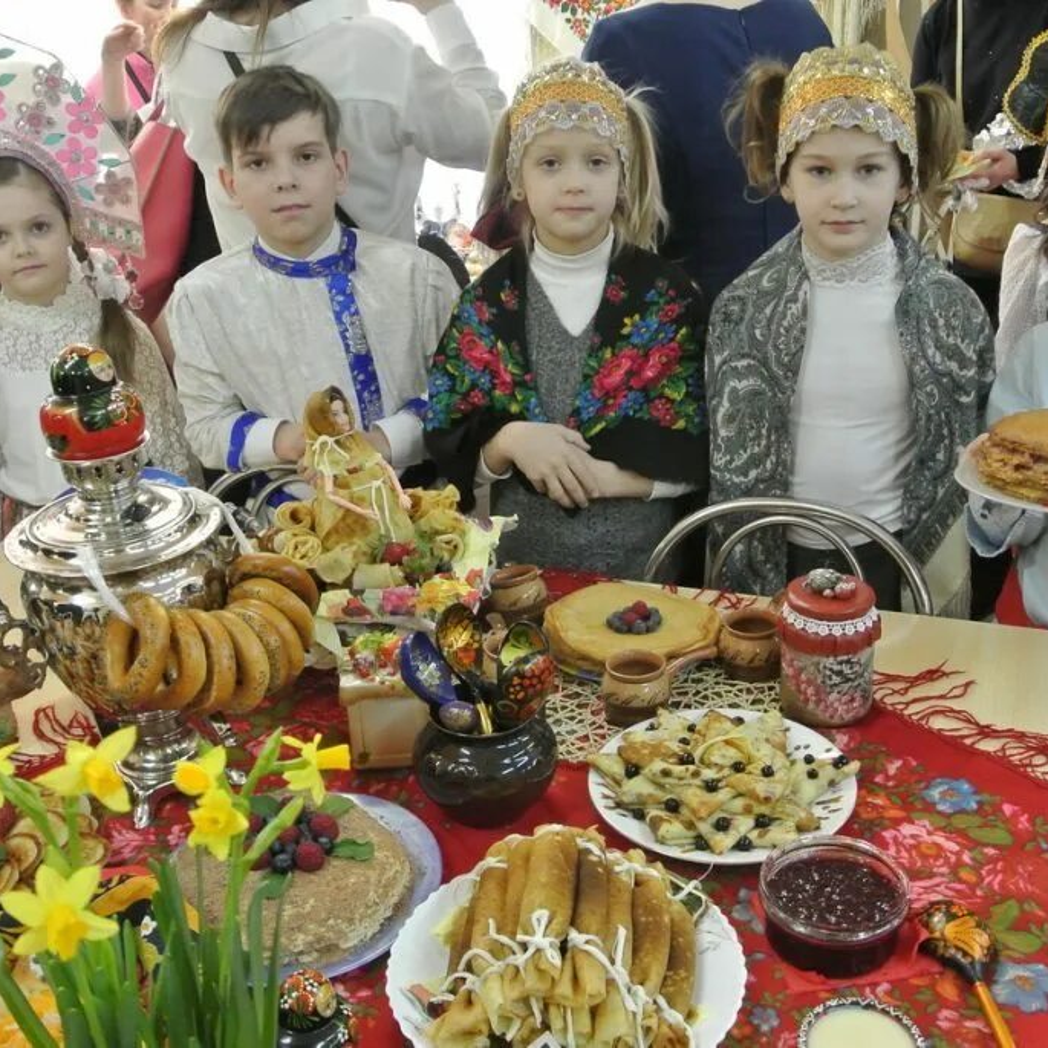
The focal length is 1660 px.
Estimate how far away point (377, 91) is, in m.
2.15
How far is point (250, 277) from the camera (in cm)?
205.1
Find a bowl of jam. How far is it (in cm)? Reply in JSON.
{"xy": [833, 904], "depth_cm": 124.5}
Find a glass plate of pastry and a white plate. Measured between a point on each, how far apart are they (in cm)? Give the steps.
Glass plate of pastry: at (719, 785), depth ≈ 137.4 cm
White plate: at (432, 966), depth ≈ 121.6 cm
Offset across the image ≈ 25.0 cm
Depth offset = 137.4 - 121.6 = 15.8 cm
Total distance = √(offset across the image² + depth offset²) = √(25.0² + 15.8²) = 29.6 cm
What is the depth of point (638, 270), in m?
1.97
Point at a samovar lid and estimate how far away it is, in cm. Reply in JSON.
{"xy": [113, 522], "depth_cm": 138.7}
